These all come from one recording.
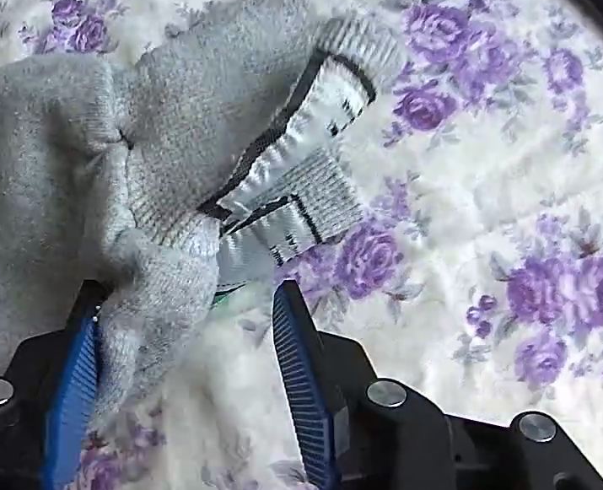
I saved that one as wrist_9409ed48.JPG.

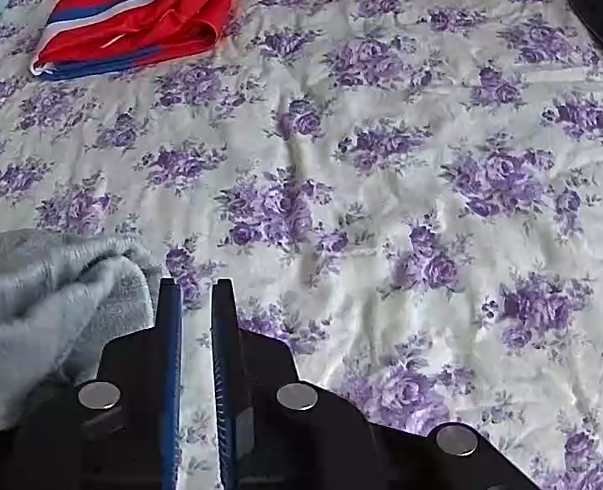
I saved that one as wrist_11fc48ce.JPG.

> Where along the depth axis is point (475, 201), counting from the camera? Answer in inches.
13.0
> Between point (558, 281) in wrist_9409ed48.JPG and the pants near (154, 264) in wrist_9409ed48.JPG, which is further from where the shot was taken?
point (558, 281) in wrist_9409ed48.JPG
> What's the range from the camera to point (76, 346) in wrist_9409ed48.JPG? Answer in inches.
3.5
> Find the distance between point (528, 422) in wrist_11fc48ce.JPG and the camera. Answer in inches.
9.6
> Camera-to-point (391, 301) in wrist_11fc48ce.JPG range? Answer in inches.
11.8
